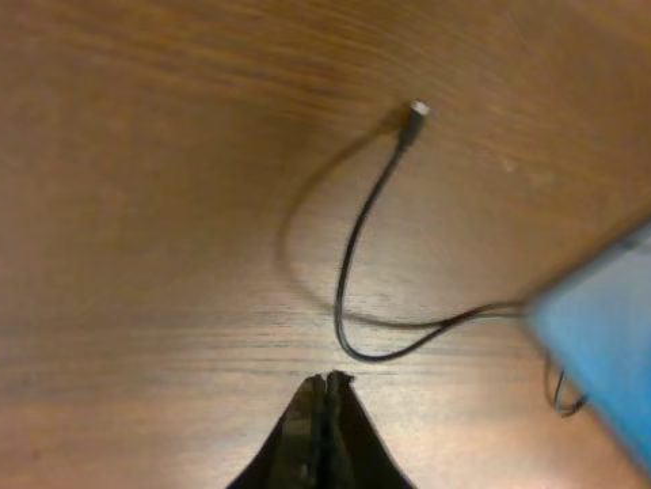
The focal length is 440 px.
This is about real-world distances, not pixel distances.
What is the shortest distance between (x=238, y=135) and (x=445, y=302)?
19.5cm

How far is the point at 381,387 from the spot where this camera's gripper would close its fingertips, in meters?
0.255

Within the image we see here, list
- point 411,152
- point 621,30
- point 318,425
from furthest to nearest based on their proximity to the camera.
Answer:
point 621,30 > point 411,152 > point 318,425

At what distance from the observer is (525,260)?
0.343 metres

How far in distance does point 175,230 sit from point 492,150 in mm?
205

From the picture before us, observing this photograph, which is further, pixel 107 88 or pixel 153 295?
pixel 153 295

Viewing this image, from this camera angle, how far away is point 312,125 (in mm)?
235

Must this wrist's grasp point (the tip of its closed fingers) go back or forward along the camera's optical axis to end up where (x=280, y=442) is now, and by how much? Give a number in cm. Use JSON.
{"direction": "back", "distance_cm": 2.8}

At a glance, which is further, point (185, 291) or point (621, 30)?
point (621, 30)

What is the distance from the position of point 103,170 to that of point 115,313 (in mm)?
76

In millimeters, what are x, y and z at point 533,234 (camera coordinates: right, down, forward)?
(161, -8, 336)

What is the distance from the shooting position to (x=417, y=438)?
14.84 inches

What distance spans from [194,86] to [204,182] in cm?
4.6

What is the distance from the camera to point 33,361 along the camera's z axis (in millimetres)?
225

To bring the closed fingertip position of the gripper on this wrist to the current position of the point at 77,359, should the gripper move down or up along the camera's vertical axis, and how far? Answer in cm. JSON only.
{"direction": "down", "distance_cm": 2.7}

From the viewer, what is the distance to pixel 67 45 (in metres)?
0.181

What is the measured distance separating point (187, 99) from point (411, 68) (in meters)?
0.122

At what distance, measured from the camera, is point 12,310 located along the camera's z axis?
0.212 metres

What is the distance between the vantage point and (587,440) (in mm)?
514

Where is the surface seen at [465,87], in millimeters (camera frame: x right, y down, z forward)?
(84, -94, 263)

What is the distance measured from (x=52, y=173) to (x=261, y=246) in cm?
10.6

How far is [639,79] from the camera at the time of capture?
0.318 m

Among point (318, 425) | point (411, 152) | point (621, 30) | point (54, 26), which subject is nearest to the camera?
point (318, 425)

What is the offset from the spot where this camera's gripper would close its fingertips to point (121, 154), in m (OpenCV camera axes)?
(-0.095, -0.076, 0.109)

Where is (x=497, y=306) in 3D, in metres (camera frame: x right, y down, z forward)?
(0.138, 0.050, 0.351)

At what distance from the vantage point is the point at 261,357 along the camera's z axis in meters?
0.280

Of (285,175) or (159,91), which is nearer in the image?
(159,91)
